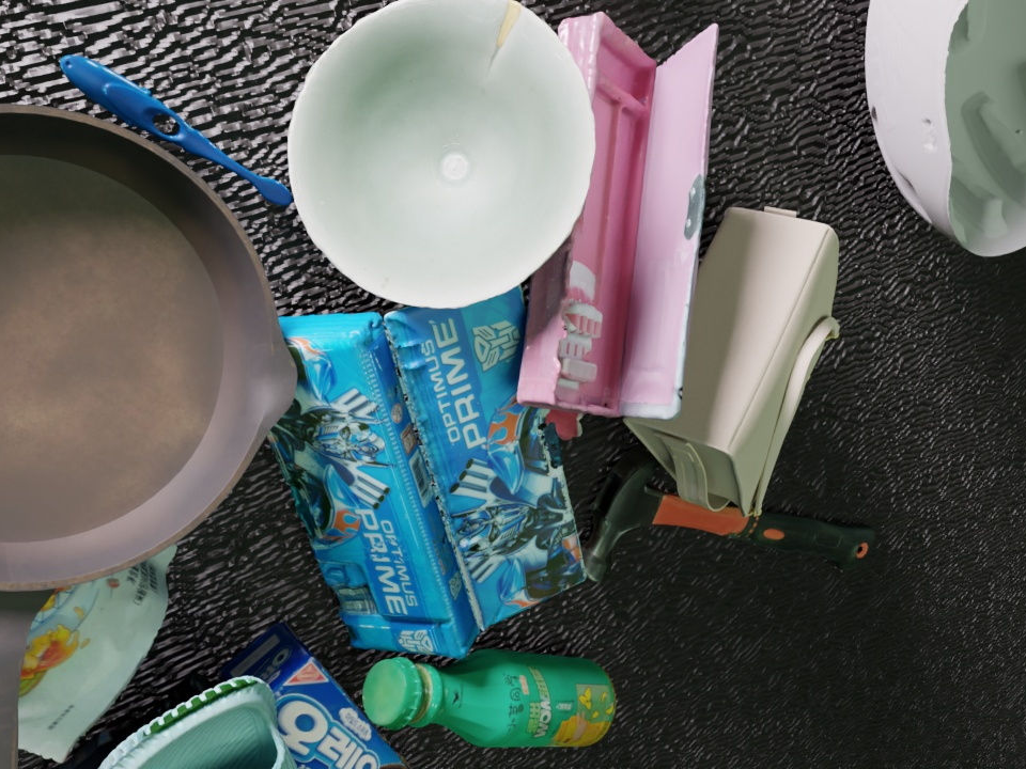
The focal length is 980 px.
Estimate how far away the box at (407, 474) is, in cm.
60.2
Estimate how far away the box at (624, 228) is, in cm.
58.2
